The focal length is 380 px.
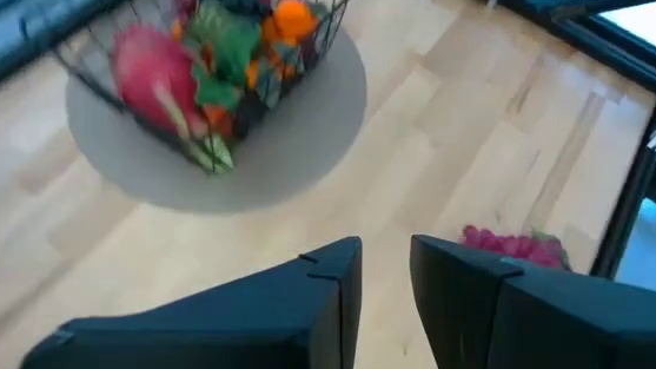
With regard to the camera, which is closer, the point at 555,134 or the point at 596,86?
the point at 555,134

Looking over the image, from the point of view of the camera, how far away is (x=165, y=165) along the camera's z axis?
459 mm

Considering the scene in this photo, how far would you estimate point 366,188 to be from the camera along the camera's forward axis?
47.1cm

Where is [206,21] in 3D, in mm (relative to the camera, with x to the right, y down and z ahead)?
(-118, -158, 379)

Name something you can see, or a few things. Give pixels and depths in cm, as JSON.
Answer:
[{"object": "pink-red radish", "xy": [154, 76], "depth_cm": 40.4}]

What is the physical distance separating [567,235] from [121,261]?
527 mm

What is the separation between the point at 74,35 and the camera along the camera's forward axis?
522 millimetres

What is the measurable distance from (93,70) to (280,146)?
0.261 metres

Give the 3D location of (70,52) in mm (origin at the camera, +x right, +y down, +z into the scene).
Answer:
(-335, -172, 512)

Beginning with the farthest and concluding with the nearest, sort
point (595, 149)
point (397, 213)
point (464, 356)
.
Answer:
point (595, 149) > point (397, 213) > point (464, 356)

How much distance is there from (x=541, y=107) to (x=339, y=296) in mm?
592

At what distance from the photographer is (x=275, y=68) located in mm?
426

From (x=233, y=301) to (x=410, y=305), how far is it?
0.393m

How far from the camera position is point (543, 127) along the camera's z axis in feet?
1.755

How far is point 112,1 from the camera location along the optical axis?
0.542 metres

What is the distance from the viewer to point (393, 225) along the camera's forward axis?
453mm

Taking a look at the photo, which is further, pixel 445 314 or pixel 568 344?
pixel 445 314

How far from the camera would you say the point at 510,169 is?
19.70 inches
